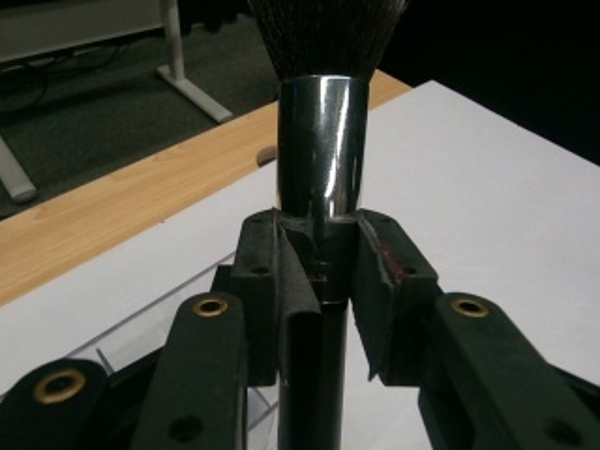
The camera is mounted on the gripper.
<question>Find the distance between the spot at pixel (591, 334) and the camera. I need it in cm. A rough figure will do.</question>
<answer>30 cm</answer>
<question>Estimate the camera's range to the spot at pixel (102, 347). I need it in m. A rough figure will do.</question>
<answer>0.25 m</answer>
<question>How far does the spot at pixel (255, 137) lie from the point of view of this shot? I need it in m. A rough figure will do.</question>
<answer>0.44 m</answer>
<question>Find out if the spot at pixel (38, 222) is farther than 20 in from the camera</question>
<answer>No</answer>
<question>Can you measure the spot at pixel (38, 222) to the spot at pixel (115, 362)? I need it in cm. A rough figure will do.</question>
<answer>16 cm</answer>
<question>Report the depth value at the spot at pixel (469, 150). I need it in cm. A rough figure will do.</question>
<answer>44 cm</answer>
